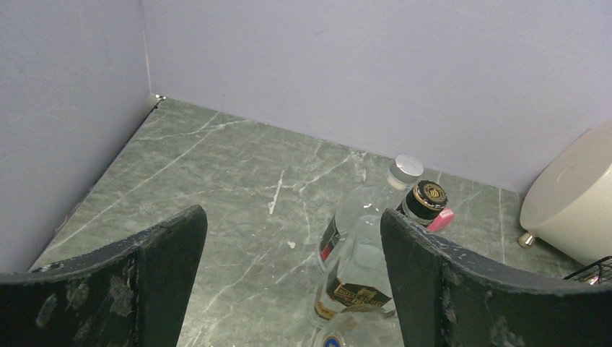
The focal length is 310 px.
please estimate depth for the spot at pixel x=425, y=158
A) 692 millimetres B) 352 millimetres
A)
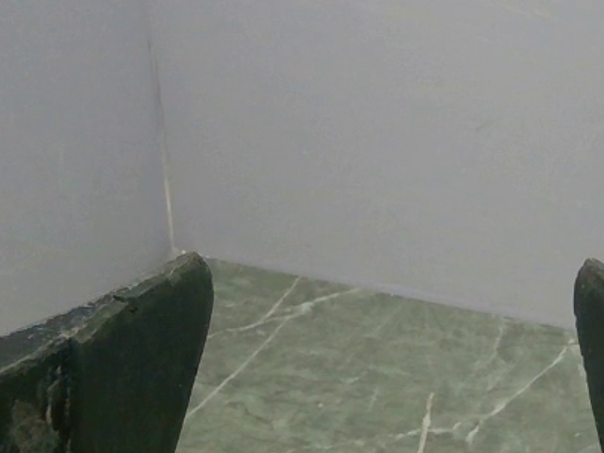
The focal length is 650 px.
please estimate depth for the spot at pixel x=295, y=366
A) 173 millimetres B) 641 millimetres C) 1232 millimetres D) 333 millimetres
B)
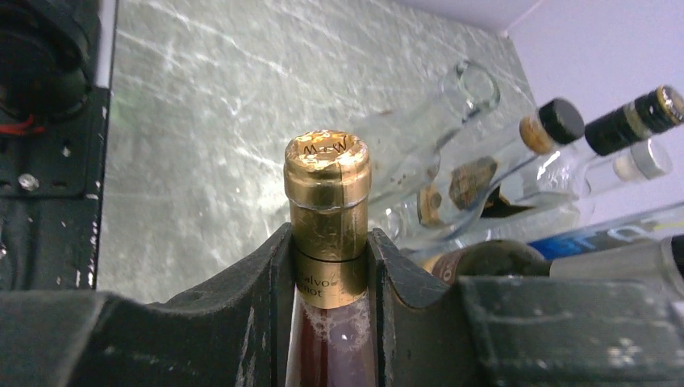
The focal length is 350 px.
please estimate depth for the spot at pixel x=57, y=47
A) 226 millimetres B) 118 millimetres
A)
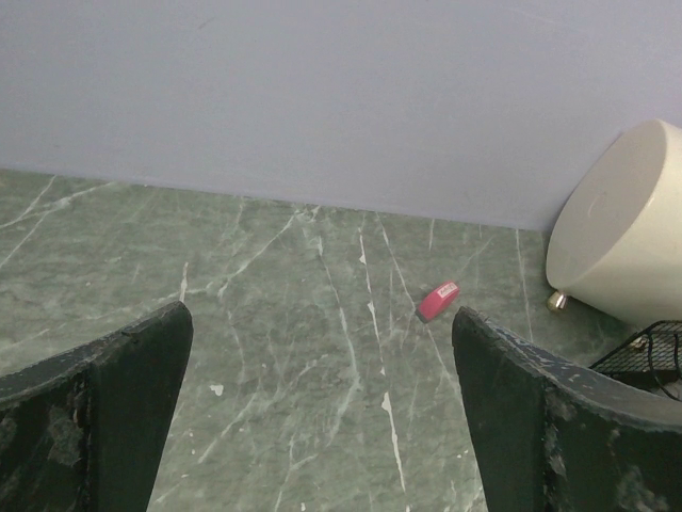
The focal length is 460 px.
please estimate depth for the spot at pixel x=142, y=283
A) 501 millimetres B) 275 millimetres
A)
